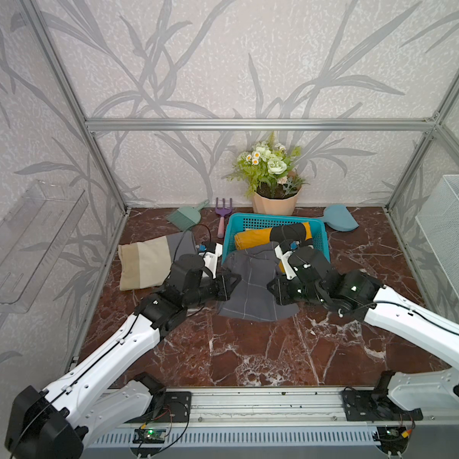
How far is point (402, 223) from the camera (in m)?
1.215
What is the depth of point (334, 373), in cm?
81.2
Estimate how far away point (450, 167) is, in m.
0.928
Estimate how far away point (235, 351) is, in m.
0.848
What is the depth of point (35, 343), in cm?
76.7
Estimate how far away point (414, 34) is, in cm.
78.8
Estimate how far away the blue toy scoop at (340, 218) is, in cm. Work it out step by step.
True span ≈ 15.4 cm
Edges: (324, 208), (356, 227)
Span in the image = sqrt((356 - 324)^2 + (227 - 208)^2) = 37 px
Focal length ≈ 280 px
Distance from the camera = focal length * true span / span in the image = 280 * 15.4 / 37 = 116.5 cm
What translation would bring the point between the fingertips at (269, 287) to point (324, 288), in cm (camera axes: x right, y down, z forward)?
9.0, -3.9, -20.2
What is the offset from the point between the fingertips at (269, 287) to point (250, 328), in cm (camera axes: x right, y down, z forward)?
-4.5, 16.2, 15.2
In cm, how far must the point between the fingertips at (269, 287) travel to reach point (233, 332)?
24.2
